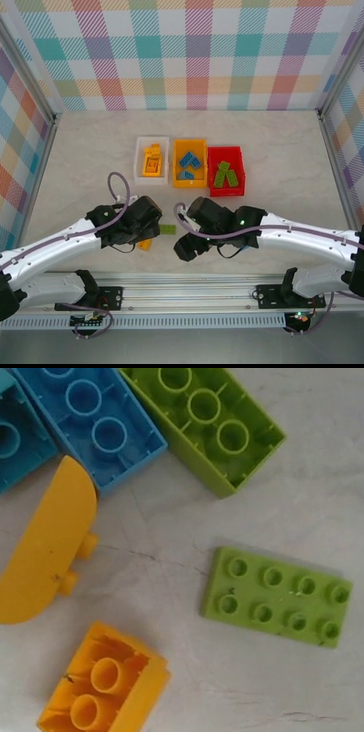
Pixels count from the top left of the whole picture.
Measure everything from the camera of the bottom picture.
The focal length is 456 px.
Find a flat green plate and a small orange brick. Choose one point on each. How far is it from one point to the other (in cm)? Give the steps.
Flat green plate: pixel (276, 596), depth ≈ 19.6 cm
Small orange brick: pixel (104, 696), depth ≈ 17.3 cm
Gap in the image plane ≈ 8.1 cm
Depth gap = 19.6 − 17.3 = 2.3 cm
Straight-line distance = √(gap in the image plane² + depth gap²) = √(8.1² + 2.3²) = 8.4 cm
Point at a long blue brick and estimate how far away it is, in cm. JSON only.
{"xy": [80, 405], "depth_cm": 16.9}
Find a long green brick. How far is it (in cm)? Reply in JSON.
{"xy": [201, 407], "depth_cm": 17.9}
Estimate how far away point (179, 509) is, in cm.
19.5
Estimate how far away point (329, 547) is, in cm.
20.9
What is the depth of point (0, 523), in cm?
18.3
